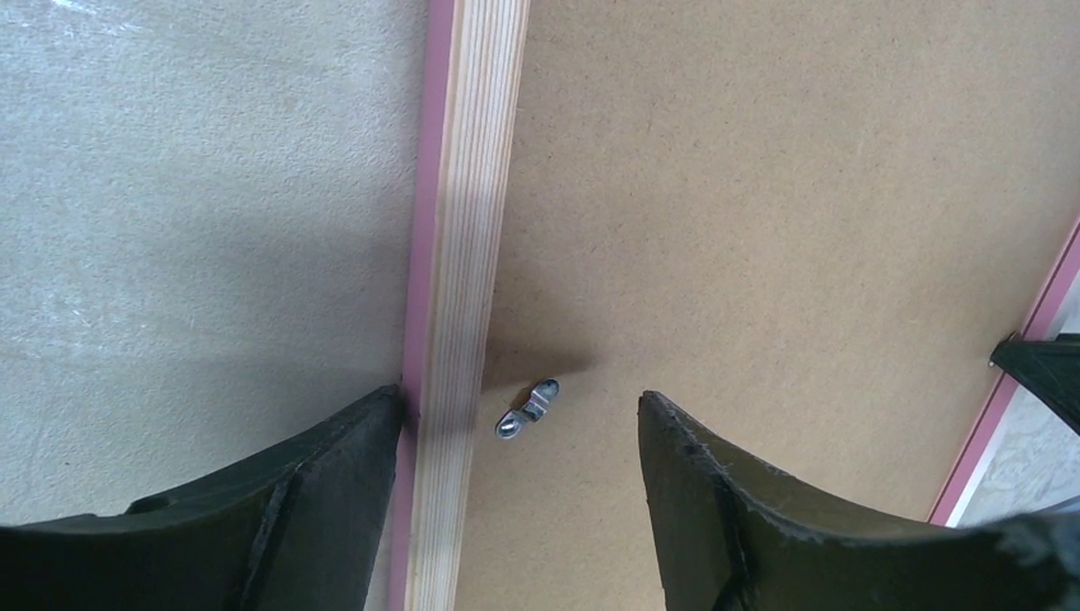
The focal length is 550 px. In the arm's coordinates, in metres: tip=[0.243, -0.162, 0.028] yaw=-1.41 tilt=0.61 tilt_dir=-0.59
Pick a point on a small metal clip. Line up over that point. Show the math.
Small metal clip: at (526, 411)
Spot straight below the gripper: (506, 383)
Offset right in the image ≈ 0.006 m
Offset up in the image ≈ -0.011 m
Image right, in the arm's axes = (cos(yaw), sin(yaw)) = (cos(-1.41), sin(-1.41)) = (0.160, -0.987)
Image up, in the arm's axes = (-sin(yaw), cos(yaw)) = (0.987, 0.160)
Move = offset right · image right + offset up · image up = 0.006 · (0.160, -0.987) + (-0.011) · (0.987, 0.160) = (-0.010, -0.008) m
Target = tip + move = (0.243, -0.162) + (-0.010, -0.008) = (0.233, -0.170) m
Length of the move = √((-0.010)² + (-0.008)²) = 0.013 m
Lined up already (within 0.02 m)? 0.013 < 0.02, so yes
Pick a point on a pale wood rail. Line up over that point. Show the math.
Pale wood rail: at (466, 255)
Spot straight below the gripper: (506, 383)
Offset right in the image ≈ -0.013 m
Offset up in the image ≈ 0.043 m
Image right, in the arm's axes = (cos(yaw), sin(yaw)) = (cos(-1.41), sin(-1.41)) = (0.160, -0.987)
Image up, in the arm's axes = (-sin(yaw), cos(yaw)) = (0.987, 0.160)
Move = offset right · image right + offset up · image up = -0.013 · (0.160, -0.987) + 0.043 · (0.987, 0.160) = (0.040, 0.020) m
Target = tip + move = (0.243, -0.162) + (0.040, 0.020) = (0.283, -0.142) m
Length of the move = √(0.040² + 0.020²) = 0.045 m
Lined up already (within 0.02 m)? 0.045 ≥ 0.02, so no
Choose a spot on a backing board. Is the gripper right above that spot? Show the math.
Backing board: at (764, 255)
Spot straight below the gripper: (506, 383)
Offset right in the image ≈ 0.092 m
Offset up in the image ≈ 0.027 m
Image right, in the arm's axes = (cos(yaw), sin(yaw)) = (cos(-1.41), sin(-1.41)) = (0.160, -0.987)
Image up, in the arm's axes = (-sin(yaw), cos(yaw)) = (0.987, 0.160)
Move = offset right · image right + offset up · image up = 0.092 · (0.160, -0.987) + 0.027 · (0.987, 0.160) = (0.041, -0.086) m
Target = tip + move = (0.243, -0.162) + (0.041, -0.086) = (0.284, -0.248) m
Length of the move = √(0.041² + (-0.086)²) = 0.095 m
Lined up (within 0.02 m)? 0.095 ≥ 0.02, so no
